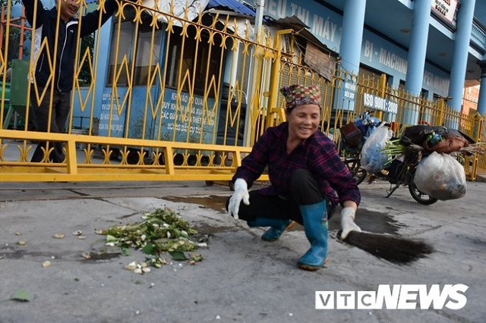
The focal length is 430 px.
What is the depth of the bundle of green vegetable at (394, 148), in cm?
589.5
